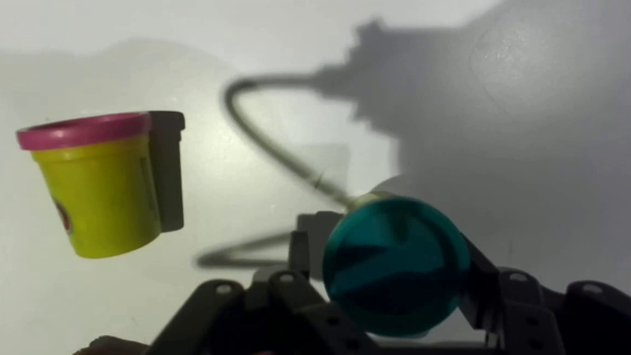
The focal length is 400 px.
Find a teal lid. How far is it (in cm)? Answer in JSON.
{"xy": [389, 236], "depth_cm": 14.5}
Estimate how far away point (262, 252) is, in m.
0.200
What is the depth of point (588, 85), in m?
0.173
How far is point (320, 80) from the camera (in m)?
0.181
